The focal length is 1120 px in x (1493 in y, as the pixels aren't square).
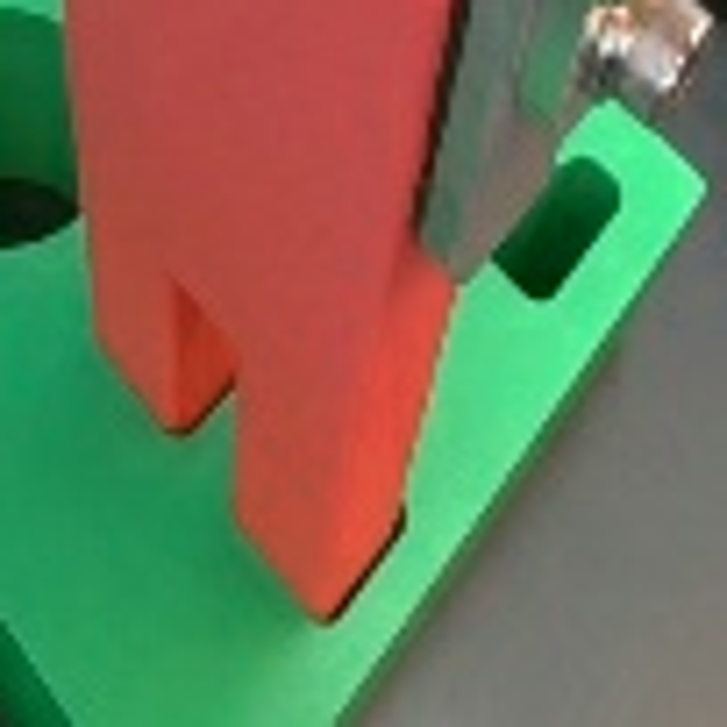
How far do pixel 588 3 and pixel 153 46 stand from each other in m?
0.065

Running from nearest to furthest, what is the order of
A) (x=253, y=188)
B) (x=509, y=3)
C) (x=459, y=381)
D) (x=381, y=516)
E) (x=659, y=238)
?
(x=509, y=3), (x=253, y=188), (x=381, y=516), (x=459, y=381), (x=659, y=238)

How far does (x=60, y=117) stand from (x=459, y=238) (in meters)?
0.174

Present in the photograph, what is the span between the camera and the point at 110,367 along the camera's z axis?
0.721 ft

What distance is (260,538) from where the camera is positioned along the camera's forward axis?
20.6cm

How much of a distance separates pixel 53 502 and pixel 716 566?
0.171 meters

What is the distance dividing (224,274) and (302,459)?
2.7cm

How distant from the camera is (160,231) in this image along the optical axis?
174 millimetres

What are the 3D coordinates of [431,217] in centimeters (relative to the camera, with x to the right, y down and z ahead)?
(0.7, -1.3, 13.0)

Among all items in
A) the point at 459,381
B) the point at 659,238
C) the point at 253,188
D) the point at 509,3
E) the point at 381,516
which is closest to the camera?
the point at 509,3

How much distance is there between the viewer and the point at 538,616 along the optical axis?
28.0 centimetres

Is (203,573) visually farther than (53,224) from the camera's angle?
No

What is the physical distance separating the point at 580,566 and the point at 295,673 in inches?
4.16

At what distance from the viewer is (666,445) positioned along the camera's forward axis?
1.012ft

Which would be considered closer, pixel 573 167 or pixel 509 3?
pixel 509 3

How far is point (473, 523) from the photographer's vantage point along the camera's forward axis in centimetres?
22.9

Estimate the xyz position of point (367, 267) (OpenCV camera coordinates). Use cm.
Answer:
(0.0, -0.9, 14.0)

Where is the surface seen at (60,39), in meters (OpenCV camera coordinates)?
(-0.072, -0.058, 0.257)

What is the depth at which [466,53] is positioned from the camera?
11.4 cm

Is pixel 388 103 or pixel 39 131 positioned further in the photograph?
pixel 39 131

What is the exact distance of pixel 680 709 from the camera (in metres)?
0.279

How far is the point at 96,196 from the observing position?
0.184m

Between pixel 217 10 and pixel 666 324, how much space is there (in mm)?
219
